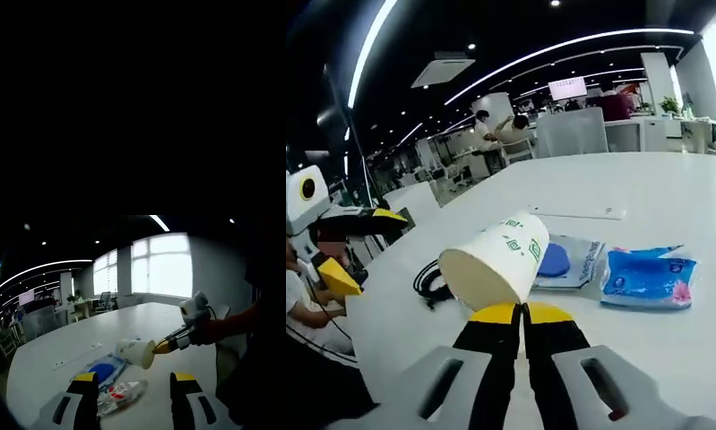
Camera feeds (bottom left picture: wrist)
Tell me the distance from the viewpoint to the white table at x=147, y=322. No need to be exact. 75 cm
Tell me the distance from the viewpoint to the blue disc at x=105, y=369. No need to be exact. 33 cm
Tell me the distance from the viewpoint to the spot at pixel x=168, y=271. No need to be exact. 179 cm
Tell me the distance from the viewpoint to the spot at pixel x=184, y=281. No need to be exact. 169 cm
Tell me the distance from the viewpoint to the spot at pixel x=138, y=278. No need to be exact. 230 cm
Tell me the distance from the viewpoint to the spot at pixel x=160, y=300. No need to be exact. 216 cm
